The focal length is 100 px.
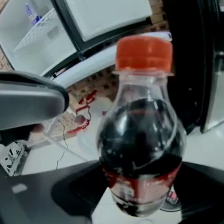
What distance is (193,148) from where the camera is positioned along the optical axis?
1.804 feet

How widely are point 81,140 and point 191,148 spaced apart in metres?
0.739

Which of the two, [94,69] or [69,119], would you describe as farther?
[69,119]

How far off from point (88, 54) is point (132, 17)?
227 millimetres

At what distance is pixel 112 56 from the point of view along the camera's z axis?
189 millimetres

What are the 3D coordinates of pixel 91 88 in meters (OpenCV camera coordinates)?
(-0.190, -0.209, 0.939)

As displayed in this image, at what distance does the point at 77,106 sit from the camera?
42.73 inches

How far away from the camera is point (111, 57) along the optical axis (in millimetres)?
190

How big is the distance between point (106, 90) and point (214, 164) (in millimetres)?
1036

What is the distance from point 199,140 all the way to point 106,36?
2.834ft

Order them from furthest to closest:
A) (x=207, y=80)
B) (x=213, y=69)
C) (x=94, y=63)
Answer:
(x=207, y=80) → (x=213, y=69) → (x=94, y=63)

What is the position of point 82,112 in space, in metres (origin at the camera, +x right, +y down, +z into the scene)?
(-0.182, 0.002, 0.646)

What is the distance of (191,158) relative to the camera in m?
0.526

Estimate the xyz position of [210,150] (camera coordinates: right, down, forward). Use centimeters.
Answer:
(65.9, 28.1, 46.7)

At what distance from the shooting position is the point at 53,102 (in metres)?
0.076

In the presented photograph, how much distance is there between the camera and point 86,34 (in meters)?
0.297

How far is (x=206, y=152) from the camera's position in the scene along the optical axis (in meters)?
0.478

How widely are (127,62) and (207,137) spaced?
0.863 metres

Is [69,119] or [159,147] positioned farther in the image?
[69,119]

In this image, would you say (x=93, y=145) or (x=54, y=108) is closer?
(x=54, y=108)

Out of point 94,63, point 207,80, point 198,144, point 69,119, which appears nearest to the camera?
point 94,63

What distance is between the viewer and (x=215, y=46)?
0.220 metres
